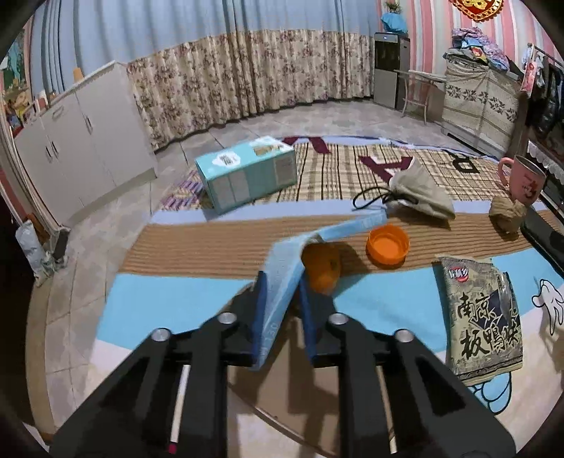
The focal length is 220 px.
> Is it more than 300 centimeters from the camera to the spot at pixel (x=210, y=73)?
No.
